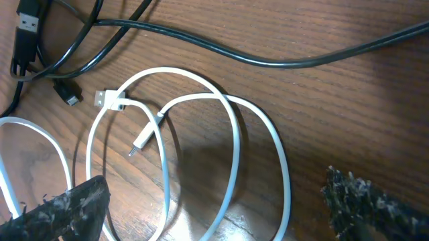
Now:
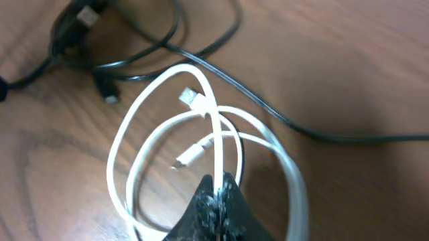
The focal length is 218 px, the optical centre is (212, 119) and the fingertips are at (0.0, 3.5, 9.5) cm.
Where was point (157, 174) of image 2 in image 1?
[124, 162]
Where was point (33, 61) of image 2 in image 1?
[13, 86]
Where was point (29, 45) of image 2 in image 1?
[7, 72]
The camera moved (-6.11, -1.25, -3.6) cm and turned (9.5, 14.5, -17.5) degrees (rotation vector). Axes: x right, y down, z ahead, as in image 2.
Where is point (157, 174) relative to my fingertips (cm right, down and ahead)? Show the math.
In image 1: (124, 162)
Lens distortion: small
With the camera's turn undone = (124, 162) rotated by (-9.5, -14.5, 17.5) degrees = (28, 167)
Parallax in x = 28 − 157 = -129 px
Pixels from centre = 28 − 212 = -184 px
Depth = (focal length × move right − pixels from centre × move ahead) / parallax = (218 × (-6.11) − (-184) × (-3.6)) / (-129) = (-1331.98 − 662.4) / (-129) = -1994.38 / (-129) = 15.5 cm
Right of the camera = (x − centre x) × depth / focal length = (157 − 212) × 15.5 / 218 = -3.9 cm
Down from the camera = (y − centre y) × depth / focal length = (174 − 119) × 15.5 / 218 = 3.9 cm
Offset = (right, down, depth) − fingertips = (-3.9, 3.9, 15.5) − (0.0, 3.5, 9.5) = (-3.9, 0.4, 6.0) cm
Between the fingers? no
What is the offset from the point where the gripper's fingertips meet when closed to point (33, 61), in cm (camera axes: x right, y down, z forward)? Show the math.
In image 1: (13, 86)
Lens distortion: small
With the camera's turn undone = (13, 86) rotated by (-9.5, -14.5, 17.5) degrees = (-86, 33)
Parallax in x = -86 − 33 = -119 px
Pixels from centre = -86 − 212 = -298 px
Depth = (focal length × move right − pixels from centre × move ahead) / parallax = (218 × (-6.11) − (-298) × (-3.6)) / (-119) = (-1331.98 − 1072.8) / (-119) = -2404.78 / (-119) = 20.2 cm
Right of the camera ≈ -16.8 cm
Down from the camera ≈ -5.5 cm
Offset = (right, down, depth) − fingertips = (-16.8, -5.5, 20.2) − (0.0, 3.5, 9.5) = (-16.8, -9.0, 10.7) cm
Between the fingers? no
